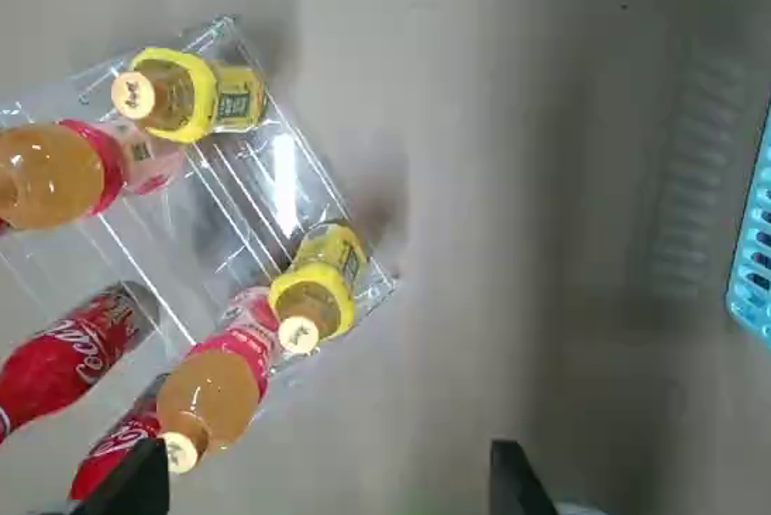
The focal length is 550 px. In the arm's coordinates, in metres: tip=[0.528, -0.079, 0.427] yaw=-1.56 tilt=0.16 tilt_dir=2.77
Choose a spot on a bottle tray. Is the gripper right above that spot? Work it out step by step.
Bottle tray: at (268, 178)
Going straight down, the gripper lands at: (385, 204)
Gap right in the image ~ -0.123 m
Gap up in the image ~ 0.027 m
Image right, in the arm's axes = (cos(yaw), sin(yaw)) = (cos(-1.56), sin(-1.56)) = (0.011, -1.000)
Image up, in the arm's axes = (-sin(yaw), cos(yaw)) = (1.000, 0.011)
Move = gap right * image right + gap up * image up = -0.123 * (0.011, -1.000) + 0.027 * (1.000, 0.011) = (0.026, 0.123) m
New position = tip + move = (0.528, -0.079) + (0.026, 0.123) = (0.554, 0.044) m
Distance to move = sqrt(0.026**2 + 0.123**2) = 0.126 m
Lined up (within 0.02 m)? 0.126 >= 0.02, so no
